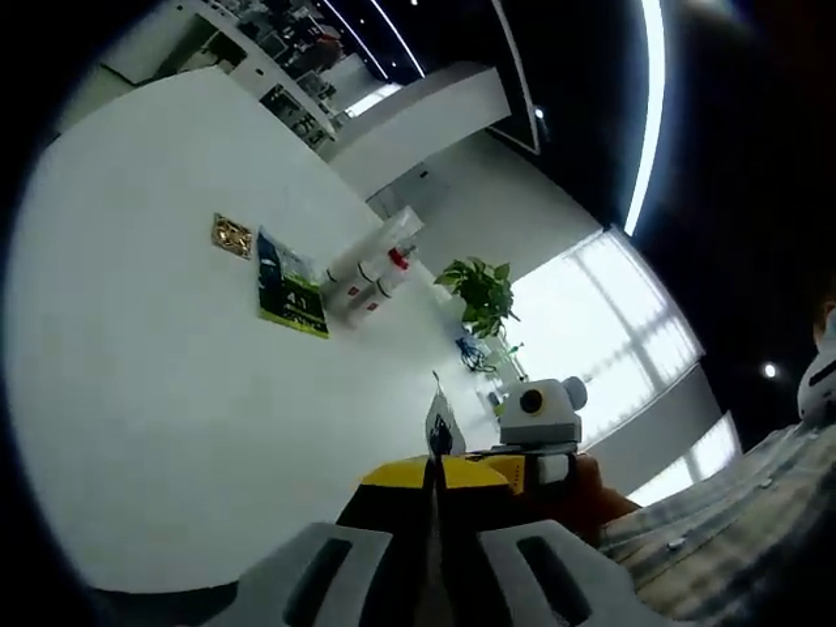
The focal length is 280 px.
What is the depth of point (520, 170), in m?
2.872
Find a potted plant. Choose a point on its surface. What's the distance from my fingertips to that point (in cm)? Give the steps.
Where the fingertips would meet: pixel (425, 437), depth ≈ 12.4 cm
Potted plant: pixel (483, 286), depth ≈ 116.8 cm
Forward = object depth - fingertip depth = 116.8 - 12.4 = 104.4 cm
Right of the fingertips ≈ 23.0 cm
Down from the fingertips ≈ -24.0 cm
Distance = sqrt(forward^2 + right^2 + down^2) = sqrt(104.4^2 + 23.0^2 + (-24.0)^2) = 109.6 cm
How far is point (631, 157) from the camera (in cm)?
167.6
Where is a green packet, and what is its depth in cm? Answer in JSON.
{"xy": [289, 293], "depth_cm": 31.8}
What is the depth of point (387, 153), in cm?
242.2
